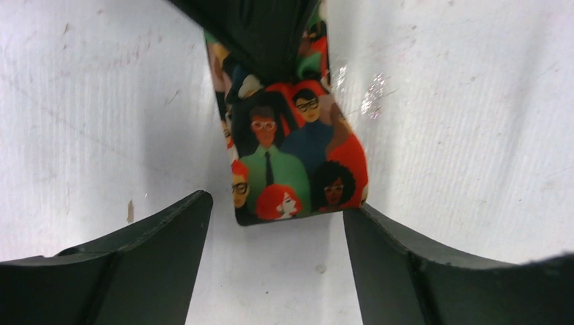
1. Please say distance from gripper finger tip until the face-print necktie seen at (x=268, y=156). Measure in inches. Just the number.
2.0
